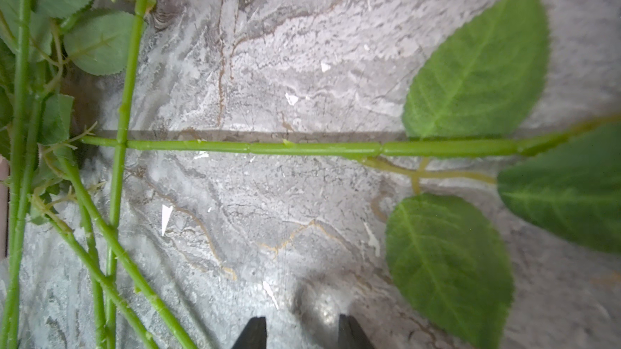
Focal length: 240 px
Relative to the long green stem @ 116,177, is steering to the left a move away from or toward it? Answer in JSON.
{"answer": "toward"}
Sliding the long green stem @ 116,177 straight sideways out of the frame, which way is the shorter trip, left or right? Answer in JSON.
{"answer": "left"}
